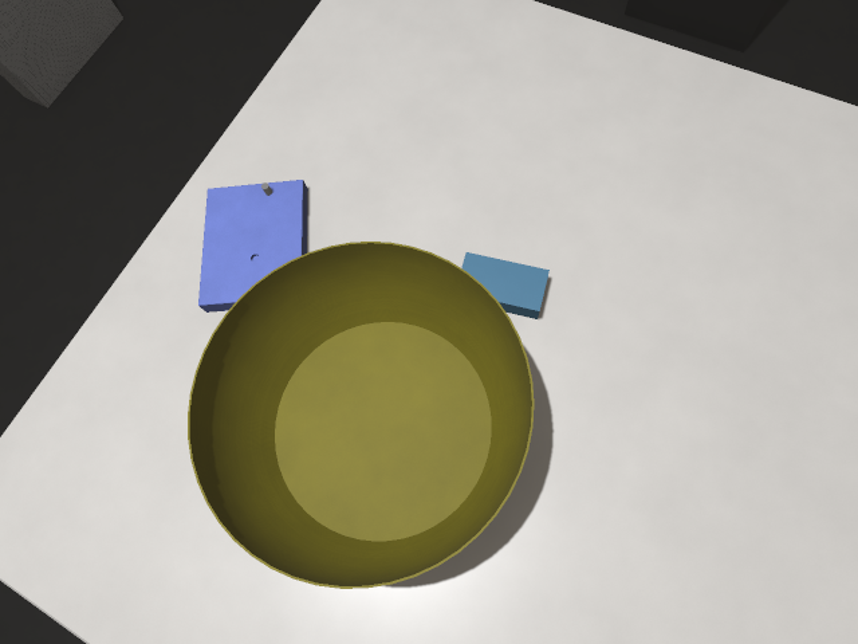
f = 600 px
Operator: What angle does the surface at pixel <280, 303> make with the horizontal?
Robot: 80 deg
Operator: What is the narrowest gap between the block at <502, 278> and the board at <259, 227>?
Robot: 11.6 centimetres
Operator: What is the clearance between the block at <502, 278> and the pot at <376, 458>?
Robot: 2.5 centimetres
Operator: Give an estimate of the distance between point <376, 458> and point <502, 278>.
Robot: 15.8 centimetres
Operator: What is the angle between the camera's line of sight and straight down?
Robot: 20 deg
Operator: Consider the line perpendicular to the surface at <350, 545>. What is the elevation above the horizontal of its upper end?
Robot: 25 deg
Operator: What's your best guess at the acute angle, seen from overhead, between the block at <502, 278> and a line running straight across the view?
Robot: 16 deg
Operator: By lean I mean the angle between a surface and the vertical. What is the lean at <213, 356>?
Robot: 3 deg
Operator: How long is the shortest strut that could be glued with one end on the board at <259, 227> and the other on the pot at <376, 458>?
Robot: 3.1 centimetres
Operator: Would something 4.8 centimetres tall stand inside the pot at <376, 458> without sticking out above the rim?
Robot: yep
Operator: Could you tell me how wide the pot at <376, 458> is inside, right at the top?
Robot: 19.7 centimetres
